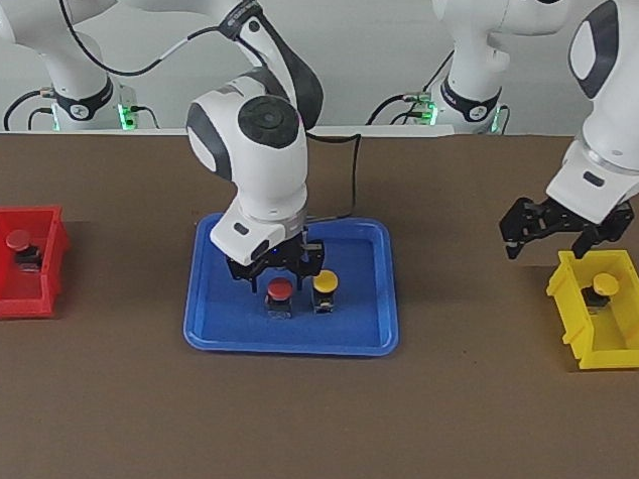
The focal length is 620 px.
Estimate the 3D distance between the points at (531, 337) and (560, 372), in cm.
6.8
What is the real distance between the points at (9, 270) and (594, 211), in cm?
87.1
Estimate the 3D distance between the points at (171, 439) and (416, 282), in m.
0.473
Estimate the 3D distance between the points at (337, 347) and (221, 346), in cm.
17.8
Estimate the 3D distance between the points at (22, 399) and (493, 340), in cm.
72.9
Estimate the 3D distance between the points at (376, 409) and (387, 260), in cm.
26.2
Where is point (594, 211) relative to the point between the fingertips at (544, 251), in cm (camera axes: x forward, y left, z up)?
-19.7, 3.4, 4.1
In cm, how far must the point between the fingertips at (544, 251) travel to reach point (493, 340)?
20.5
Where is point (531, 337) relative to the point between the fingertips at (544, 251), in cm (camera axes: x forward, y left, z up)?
14.9, -4.4, -13.6
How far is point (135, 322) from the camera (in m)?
0.993
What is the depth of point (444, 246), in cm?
109.5
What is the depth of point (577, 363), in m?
0.947
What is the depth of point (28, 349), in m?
0.963
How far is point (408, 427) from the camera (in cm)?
90.2
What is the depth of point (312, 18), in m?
1.741
